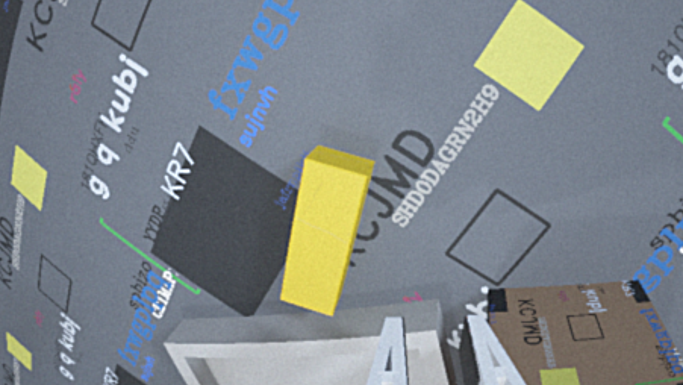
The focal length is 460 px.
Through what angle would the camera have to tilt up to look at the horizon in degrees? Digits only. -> 64
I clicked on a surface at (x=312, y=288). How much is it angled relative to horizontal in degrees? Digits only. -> 0
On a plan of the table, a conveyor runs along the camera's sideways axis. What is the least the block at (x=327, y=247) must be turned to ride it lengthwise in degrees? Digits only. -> 78
